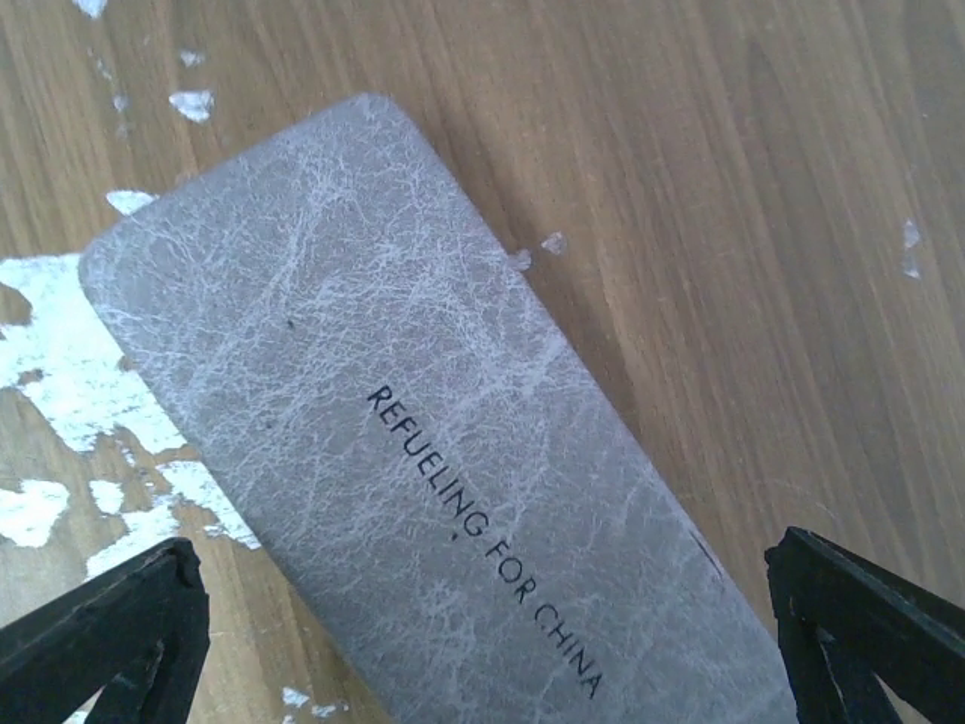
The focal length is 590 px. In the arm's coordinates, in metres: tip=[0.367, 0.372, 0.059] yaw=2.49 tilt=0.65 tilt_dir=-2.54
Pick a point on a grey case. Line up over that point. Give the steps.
Grey case: pixel (317, 302)
Where the gripper would land: (479, 560)
Gap right in the picture ~ -0.028 m
Gap up in the picture ~ 0.045 m
Picture right, in the arm's axes = (cos(yaw), sin(yaw)) = (cos(2.49), sin(2.49)) = (-0.795, 0.606)
Picture up, in the arm's axes = (-sin(yaw), cos(yaw)) = (-0.606, -0.795)
Move = gap right * picture right + gap up * picture up = -0.028 * (-0.795, 0.606) + 0.045 * (-0.606, -0.795) = (-0.005, -0.053) m
Target = tip + move = (0.367, 0.372) + (-0.005, -0.053) = (0.362, 0.319) m
Distance to move = sqrt((-0.005)**2 + (-0.053)**2) = 0.053 m
Lined up already (within 0.02 m)? 0.053 >= 0.02, so no
